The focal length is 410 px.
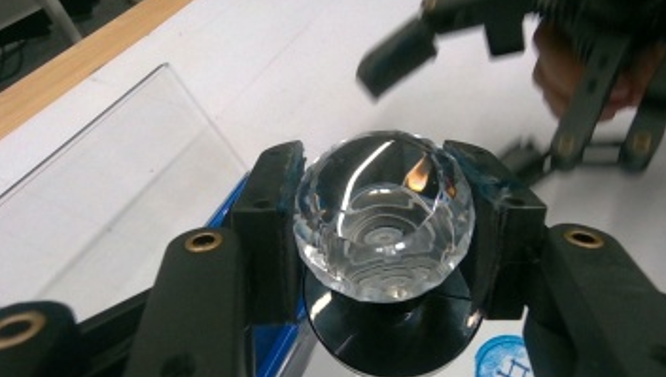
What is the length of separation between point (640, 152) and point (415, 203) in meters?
0.095

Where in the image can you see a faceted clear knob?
(383,211)

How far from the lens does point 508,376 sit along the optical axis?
0.636 ft

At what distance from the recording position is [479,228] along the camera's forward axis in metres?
0.090

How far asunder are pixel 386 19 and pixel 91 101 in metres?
0.286

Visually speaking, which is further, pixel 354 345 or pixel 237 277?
pixel 354 345

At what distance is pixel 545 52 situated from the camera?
0.605 feet

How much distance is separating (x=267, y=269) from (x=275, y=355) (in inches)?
5.11

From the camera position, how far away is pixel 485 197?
3.44 inches

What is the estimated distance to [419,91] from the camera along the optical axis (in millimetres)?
339

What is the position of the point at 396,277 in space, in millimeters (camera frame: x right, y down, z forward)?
(14, 19, 88)

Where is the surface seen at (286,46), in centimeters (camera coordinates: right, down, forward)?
(-4.4, -13.5, 39.8)

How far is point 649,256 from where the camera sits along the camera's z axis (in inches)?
8.91

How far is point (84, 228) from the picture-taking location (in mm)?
203

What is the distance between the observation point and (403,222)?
0.317 ft

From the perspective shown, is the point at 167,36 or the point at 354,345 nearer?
the point at 354,345

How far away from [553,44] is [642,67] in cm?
3.7

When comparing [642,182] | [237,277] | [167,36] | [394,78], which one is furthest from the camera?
[167,36]
